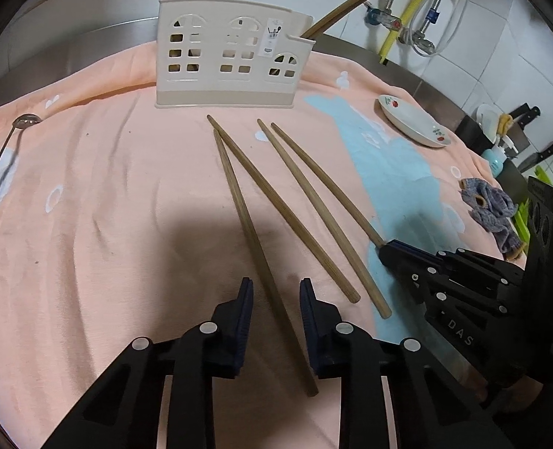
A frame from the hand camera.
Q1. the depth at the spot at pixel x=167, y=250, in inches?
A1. Looks like 5.1 in.

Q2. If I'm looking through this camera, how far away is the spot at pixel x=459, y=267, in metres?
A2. Estimated at 0.132 m.

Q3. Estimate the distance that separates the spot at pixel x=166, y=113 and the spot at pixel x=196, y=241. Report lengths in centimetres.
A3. Roughly 17.8 cm.

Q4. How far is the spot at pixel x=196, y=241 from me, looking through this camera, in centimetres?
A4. Looks like 13.9 cm.

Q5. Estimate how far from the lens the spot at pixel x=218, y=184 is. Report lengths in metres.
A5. It's about 0.172 m away.

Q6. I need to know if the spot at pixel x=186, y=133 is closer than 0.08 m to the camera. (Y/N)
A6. N.

